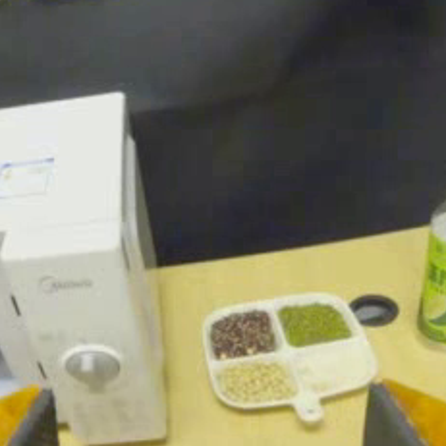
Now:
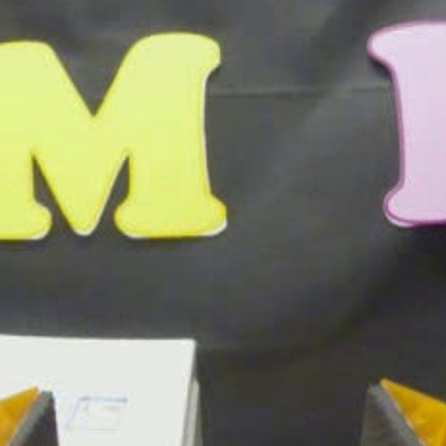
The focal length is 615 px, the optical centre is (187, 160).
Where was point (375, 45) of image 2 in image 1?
out of view
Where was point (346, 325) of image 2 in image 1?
[286, 80]
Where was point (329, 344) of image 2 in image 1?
[269, 91]
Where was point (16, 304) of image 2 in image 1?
out of view
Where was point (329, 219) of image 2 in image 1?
out of view
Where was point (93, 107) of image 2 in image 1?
out of view
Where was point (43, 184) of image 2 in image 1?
out of view
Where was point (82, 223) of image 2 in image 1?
out of view
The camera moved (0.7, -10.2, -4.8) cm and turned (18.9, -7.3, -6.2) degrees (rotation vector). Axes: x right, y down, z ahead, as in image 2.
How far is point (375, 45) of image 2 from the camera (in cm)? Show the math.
Match in image 1: out of view, so can't triangulate
Depth by eye ≈ 80.2 cm
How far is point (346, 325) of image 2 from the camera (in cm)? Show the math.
Match in image 1: (286, 80)
Lens distortion: too large to triangulate
Depth by eye ≈ 82.8 cm
